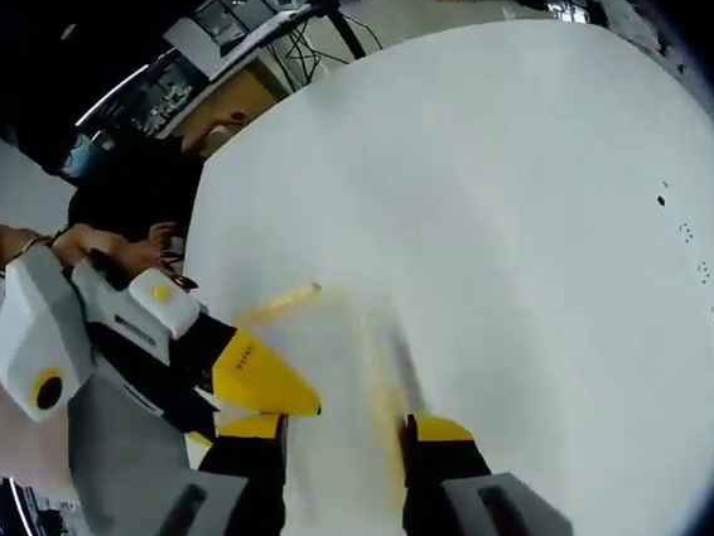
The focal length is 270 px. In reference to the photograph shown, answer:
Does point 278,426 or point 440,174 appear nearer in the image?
point 278,426

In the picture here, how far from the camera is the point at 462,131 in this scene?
231 mm

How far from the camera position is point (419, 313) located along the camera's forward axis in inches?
7.21

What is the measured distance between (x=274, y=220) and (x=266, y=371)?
0.224 metres

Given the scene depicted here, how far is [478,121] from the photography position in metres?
0.228

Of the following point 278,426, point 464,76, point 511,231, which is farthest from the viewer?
point 464,76

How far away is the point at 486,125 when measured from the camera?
8.77 inches

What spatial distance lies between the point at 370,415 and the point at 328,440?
4.1 centimetres

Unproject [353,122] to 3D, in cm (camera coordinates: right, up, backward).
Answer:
(-0.2, 18.7, -30.5)

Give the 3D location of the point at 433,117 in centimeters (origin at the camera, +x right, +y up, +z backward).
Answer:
(8.7, 17.0, -25.5)

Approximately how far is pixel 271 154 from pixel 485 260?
1.067 ft

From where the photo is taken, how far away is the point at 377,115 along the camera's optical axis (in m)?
0.293

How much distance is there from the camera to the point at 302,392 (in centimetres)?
9.9

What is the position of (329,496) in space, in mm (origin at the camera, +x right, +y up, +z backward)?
(-19, -176, -147)

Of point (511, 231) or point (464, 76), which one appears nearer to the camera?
point (511, 231)

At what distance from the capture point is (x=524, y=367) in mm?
139

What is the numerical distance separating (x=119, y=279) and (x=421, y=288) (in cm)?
18.6

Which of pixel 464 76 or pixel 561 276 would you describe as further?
pixel 464 76

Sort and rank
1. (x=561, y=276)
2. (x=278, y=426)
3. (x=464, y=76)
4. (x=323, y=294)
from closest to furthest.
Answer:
(x=278, y=426) → (x=561, y=276) → (x=323, y=294) → (x=464, y=76)

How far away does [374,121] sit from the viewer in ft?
0.949

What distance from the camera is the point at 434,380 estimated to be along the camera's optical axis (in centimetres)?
16.0

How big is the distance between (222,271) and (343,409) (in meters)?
0.219

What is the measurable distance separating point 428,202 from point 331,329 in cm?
13.4
